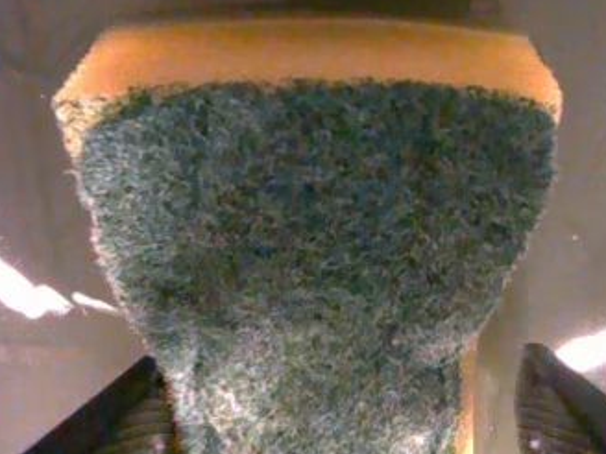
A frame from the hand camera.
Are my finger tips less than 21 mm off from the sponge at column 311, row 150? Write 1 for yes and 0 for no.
0
